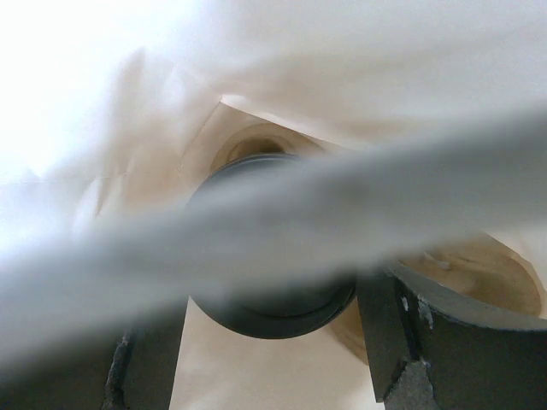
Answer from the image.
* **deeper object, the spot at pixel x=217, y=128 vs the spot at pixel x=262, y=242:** spot at pixel x=217, y=128
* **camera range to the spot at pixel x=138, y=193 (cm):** 19
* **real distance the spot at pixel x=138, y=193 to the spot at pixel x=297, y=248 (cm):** 10
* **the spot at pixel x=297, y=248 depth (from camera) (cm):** 13
